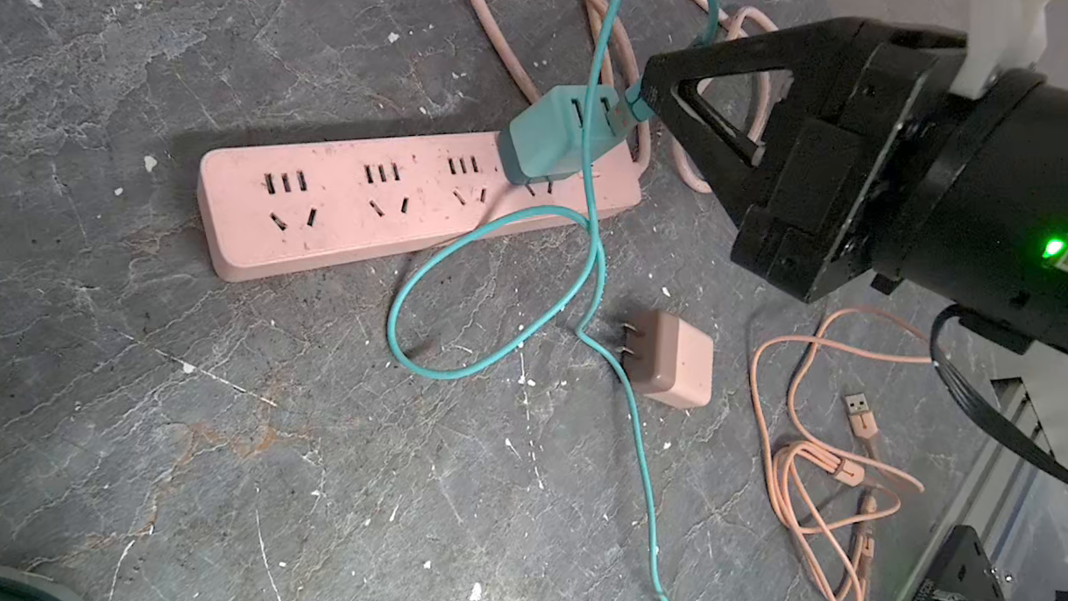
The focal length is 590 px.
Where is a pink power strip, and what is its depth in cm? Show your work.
Location: (302, 208)
Edge pixels: (381, 138), (400, 252)
Apparent size = √((400 - 381)² + (252 - 138)²) = 116 px
Physical size ≈ 4.7 cm
Depth = focal length · physical size / apparent size = 590 · 4.7 / 116 = 23.9 cm
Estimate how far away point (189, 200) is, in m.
0.237
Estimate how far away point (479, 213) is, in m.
0.272
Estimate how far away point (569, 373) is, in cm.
31.5
